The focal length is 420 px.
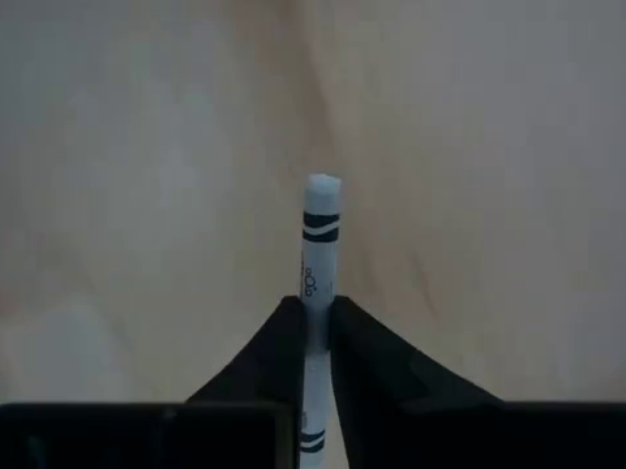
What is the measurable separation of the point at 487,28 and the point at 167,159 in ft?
0.348

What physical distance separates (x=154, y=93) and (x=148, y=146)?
0.017 m

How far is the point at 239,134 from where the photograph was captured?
0.133 m

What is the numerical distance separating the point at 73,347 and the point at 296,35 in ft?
0.414

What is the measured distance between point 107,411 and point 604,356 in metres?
0.159

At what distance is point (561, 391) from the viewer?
145 millimetres

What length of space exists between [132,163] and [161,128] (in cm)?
1.5

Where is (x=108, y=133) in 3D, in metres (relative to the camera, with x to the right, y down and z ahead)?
(-0.066, -0.032, 0.131)

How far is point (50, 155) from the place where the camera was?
0.131 m

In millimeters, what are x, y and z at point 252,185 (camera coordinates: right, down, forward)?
(-20, -16, 135)

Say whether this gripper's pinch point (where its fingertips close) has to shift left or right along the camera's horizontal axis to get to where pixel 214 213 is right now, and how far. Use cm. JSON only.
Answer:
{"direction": "left", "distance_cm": 3.4}

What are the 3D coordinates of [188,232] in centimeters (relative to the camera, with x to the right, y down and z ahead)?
(-4.1, -0.1, 13.6)

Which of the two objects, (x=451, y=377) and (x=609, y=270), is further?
(x=609, y=270)

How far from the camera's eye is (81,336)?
138 mm

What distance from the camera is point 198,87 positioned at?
13.1 centimetres

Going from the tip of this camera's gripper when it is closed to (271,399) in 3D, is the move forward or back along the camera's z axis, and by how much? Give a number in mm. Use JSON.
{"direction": "back", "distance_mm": 52}

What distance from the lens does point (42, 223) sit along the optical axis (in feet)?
0.439

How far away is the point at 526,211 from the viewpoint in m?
0.138

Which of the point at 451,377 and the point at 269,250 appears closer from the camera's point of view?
the point at 451,377

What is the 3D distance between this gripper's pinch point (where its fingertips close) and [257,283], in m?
0.035

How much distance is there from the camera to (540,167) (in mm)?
137

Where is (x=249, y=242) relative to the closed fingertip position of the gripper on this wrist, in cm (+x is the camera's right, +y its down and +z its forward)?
(-2.2, -1.6, 2.7)

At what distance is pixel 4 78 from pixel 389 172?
12.7 centimetres

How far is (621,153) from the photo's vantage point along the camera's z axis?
0.450ft

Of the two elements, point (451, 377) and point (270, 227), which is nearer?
point (451, 377)
